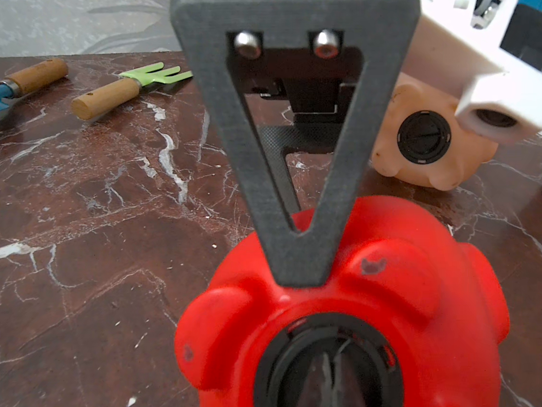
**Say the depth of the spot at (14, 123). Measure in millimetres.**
~373 mm

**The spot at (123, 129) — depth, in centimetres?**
~37.0 cm

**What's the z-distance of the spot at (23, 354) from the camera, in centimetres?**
~19.6 cm

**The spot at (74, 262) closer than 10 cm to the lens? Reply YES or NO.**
NO

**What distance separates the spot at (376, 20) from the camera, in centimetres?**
~7.8 cm

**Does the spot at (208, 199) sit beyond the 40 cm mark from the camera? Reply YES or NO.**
NO

